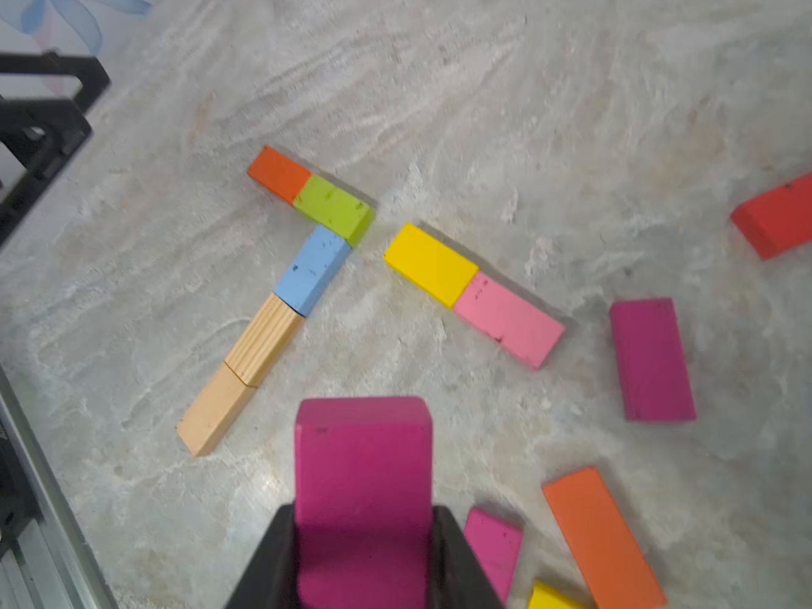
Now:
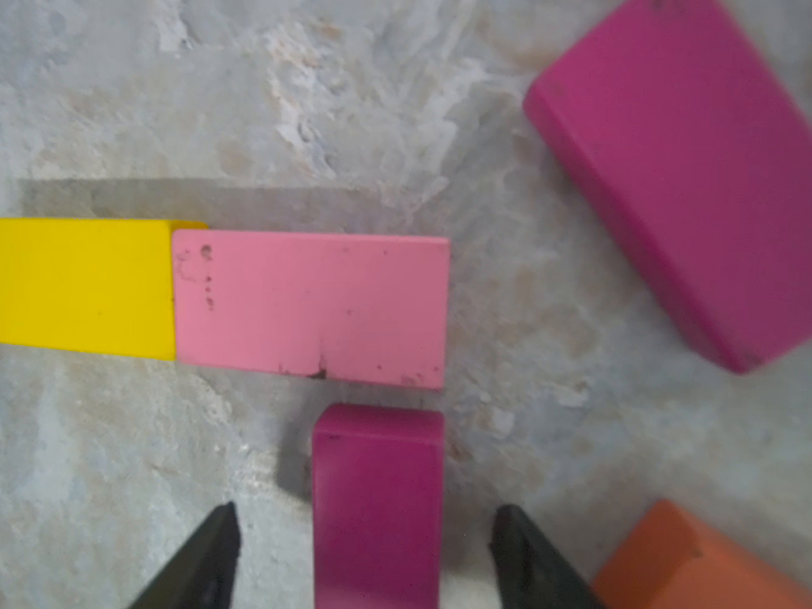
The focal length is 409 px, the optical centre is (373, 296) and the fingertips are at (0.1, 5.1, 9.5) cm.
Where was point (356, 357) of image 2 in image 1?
[513, 342]
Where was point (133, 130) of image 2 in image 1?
[474, 232]
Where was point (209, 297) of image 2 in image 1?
[477, 296]
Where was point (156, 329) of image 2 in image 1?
[452, 293]
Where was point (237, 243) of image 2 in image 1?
[497, 287]
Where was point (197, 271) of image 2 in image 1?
[478, 286]
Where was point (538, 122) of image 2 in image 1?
[611, 317]
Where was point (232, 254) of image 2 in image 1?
[493, 289]
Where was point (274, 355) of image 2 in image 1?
[487, 325]
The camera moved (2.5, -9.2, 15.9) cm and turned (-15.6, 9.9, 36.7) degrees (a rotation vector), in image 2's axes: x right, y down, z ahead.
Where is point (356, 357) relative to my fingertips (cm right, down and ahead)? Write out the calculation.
Match in image 1: (513, 342)
Lens distortion: small
With the camera's turn undone = (513, 342) rotated by (15.6, -9.9, -36.7) degrees = (410, 167)
Disparity in y = 167 - 357 = -190 px
Pixels from centre = 167 - 296 = -129 px
Depth = (focal length · move down - pixels from centre · move ahead) / disparity = (409 · (-9.2) - (-129) · 15.9) / (-190) = (-3762.8 - (-2051.1)) / (-190) = -1711.7 / (-190) = 9.0 cm
Right of the camera = (x - centre x) · depth / focal length = (356 - 373) · 9.0 / 409 = -0.4 cm
Down from the camera = (y - centre y) · depth / focal length = (357 - 296) · 9.0 / 409 = 1.3 cm
Offset = (right, down, depth) - fingertips = (-0.4, 1.3, 9.0) - (0.1, 5.1, 9.5) = (-0.5, -3.8, -0.5) cm
Between the fingers? no
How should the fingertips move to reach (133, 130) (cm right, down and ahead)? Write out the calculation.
Match in image 1: (474, 232)
Lens distortion: small
With the camera's turn undone = (474, 232) rotated by (15.6, -9.9, -36.7) degrees = (313, 89)
Disparity in x = 313 - 133 = 180 px
Pixels from centre = 313 - 373 = -60 px
Depth = (focal length · move right - pixels from centre · move ahead) / disparity = (409 · 2.5 - (-60) · 15.9) / 180 = (1022.5 - (-954)) / 180 = 1976.5 / 180 = 11.0 cm
Right of the camera ≈ -6.5 cm
Down from the camera ≈ -4.1 cm
Offset = (right, down, depth) - fingertips = (-6.5, -4.1, 11.0) - (0.1, 5.1, 9.5) = (-6.6, -9.2, 1.5) cm
Between the fingers? no
